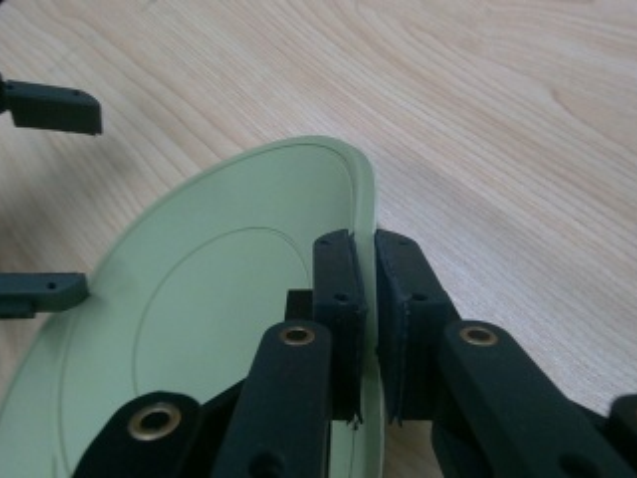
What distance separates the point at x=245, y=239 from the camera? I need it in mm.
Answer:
Around 172 mm.
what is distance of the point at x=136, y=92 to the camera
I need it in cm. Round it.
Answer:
Around 26 cm.
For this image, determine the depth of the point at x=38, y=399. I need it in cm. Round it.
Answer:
Around 18 cm.
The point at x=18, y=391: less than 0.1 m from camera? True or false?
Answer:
False.
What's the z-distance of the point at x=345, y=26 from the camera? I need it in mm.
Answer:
Around 228 mm.
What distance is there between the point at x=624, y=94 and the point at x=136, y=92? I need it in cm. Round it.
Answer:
Around 25 cm.
